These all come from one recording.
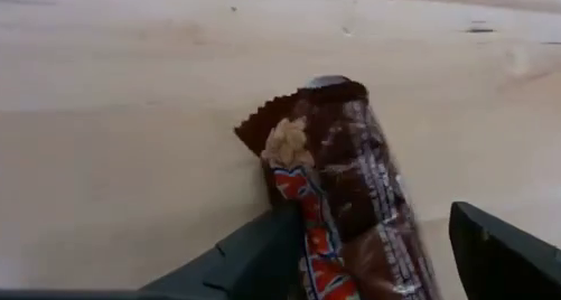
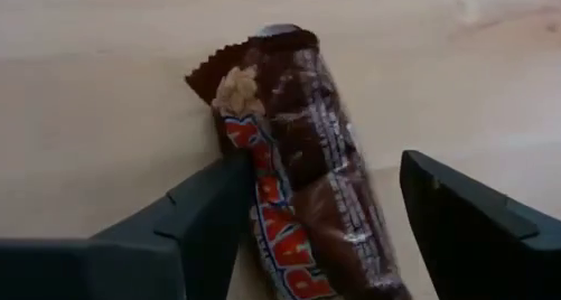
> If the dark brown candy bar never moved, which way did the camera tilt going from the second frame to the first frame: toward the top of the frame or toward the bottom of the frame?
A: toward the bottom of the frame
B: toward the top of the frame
B
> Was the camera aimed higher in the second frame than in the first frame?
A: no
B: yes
A
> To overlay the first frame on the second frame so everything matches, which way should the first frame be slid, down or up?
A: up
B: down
A
